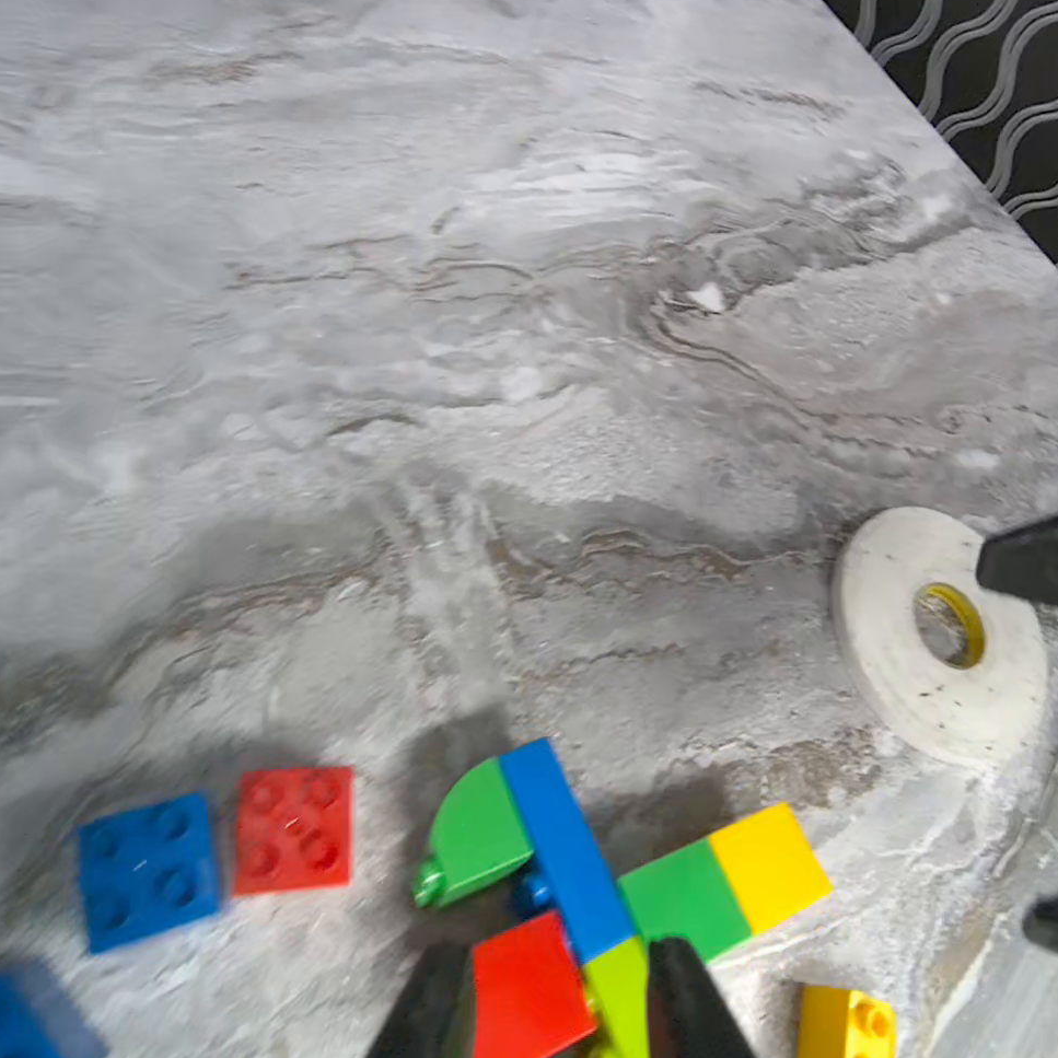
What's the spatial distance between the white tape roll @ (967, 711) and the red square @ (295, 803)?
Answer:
11.6 inches
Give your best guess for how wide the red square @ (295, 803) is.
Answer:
1.3 inches
